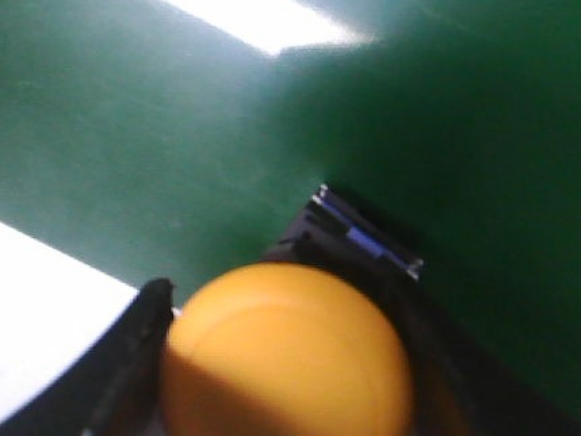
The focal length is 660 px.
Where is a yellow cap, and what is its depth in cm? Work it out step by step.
Position in the image: (287, 387)
Opposite edges: (161, 375), (409, 375)
Size in the image = 409 - 161 = 248 px
Physical size ≈ 3.6 cm
Depth = focal length * physical size / size in the image = 660 * 3.6 / 248 = 9.6 cm
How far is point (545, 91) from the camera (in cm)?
15.9
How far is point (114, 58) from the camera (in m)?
0.172
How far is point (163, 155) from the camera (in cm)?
17.3
